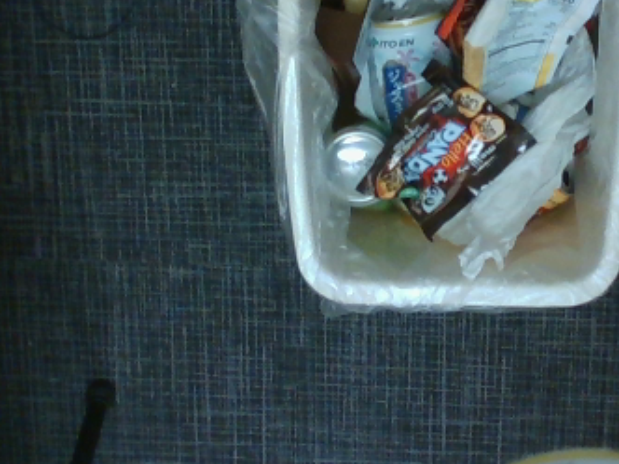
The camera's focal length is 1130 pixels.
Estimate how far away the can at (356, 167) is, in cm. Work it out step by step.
Physical span: about 5.7 cm
Endpoints: (356, 125), (356, 205)
Span in the image = 205 - 125 = 80 px
Depth = focal length * physical span / span in the image = 1130 * 5.7 / 80 = 80.5 cm
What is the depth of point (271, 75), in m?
0.741
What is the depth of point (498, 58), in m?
0.770
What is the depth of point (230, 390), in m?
1.269
